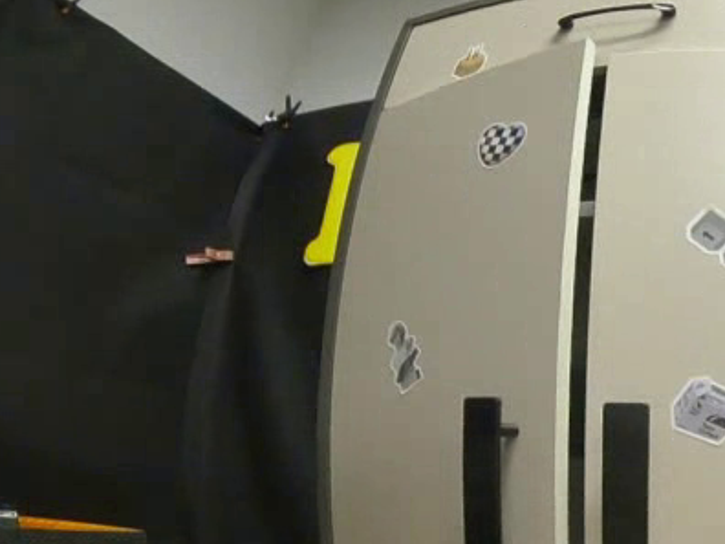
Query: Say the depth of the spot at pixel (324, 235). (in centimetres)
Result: 131 cm
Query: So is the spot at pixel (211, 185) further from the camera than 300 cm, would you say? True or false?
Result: false
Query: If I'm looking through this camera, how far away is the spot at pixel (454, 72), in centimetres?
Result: 65 cm
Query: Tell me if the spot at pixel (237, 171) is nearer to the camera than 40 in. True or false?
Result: false
